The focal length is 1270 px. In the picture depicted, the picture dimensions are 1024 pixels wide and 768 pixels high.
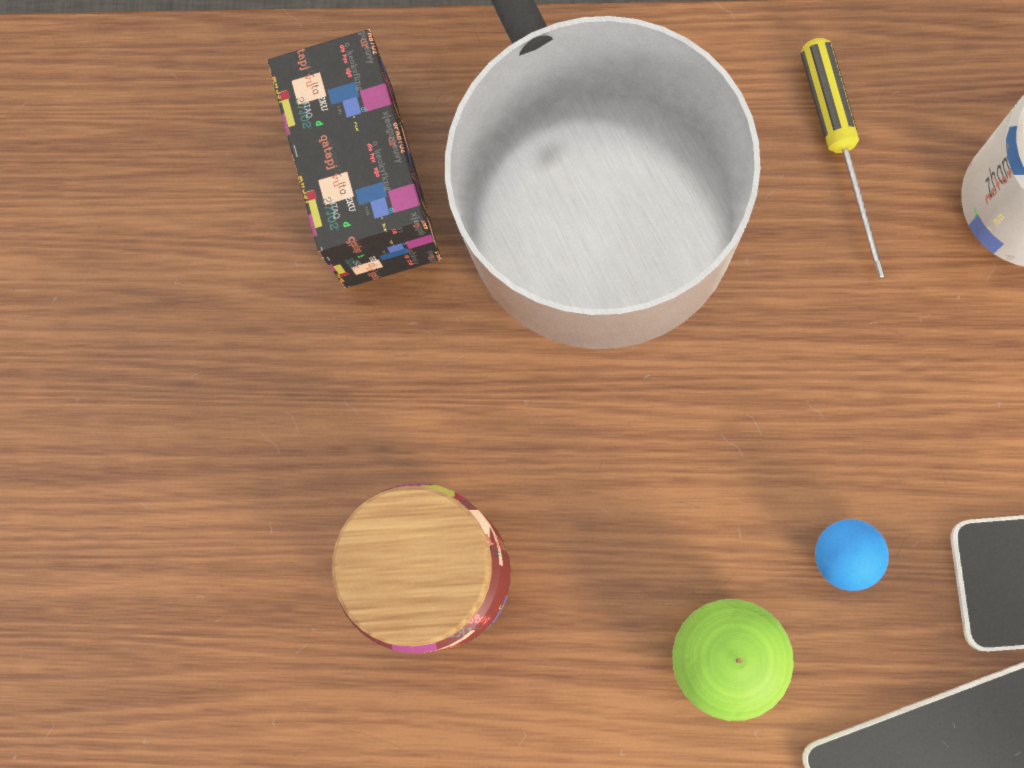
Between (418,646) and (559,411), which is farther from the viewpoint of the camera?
(559,411)

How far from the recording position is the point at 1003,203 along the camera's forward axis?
698 millimetres

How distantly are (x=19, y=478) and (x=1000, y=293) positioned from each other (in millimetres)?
600

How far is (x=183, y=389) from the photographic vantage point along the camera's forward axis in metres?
0.78

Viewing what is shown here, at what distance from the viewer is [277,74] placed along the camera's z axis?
725 millimetres

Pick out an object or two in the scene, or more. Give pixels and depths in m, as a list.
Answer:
- ball (851, 554): 0.690 m
- screwdriver (836, 117): 0.759 m

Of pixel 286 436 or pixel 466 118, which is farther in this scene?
pixel 286 436

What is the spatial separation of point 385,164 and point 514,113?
10.4cm

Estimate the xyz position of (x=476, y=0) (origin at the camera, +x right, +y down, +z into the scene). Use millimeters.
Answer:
(-46, -492, 1628)

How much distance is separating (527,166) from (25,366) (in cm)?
33.4

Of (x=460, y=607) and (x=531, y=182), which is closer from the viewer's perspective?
(x=460, y=607)

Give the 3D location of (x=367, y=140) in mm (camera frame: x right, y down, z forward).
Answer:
(-81, -137, 714)

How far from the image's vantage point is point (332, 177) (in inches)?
27.99

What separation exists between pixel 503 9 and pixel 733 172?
0.540 feet

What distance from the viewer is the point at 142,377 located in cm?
77.9

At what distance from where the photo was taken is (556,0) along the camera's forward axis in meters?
1.62

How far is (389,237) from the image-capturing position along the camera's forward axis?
715 mm

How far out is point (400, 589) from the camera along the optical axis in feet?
2.09
